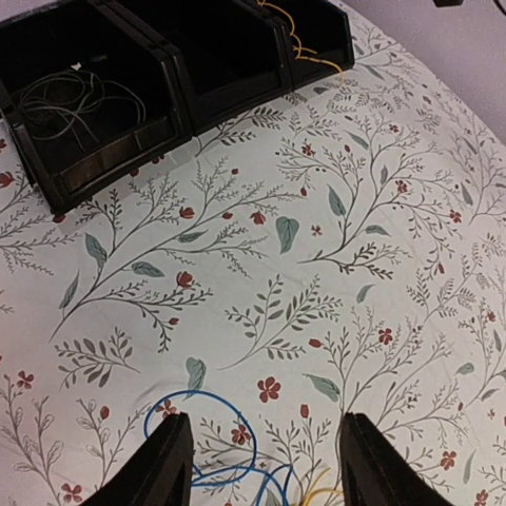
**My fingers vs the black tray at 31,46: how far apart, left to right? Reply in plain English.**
Should be 210 mm left.

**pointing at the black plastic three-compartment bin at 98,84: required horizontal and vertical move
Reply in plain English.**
Shift it 158 mm left and 101 mm up.

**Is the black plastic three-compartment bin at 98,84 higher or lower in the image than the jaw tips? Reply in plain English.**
The black plastic three-compartment bin at 98,84 is higher in the image.

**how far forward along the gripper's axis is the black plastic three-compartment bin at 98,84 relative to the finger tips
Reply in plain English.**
The black plastic three-compartment bin at 98,84 is 264 mm ahead.

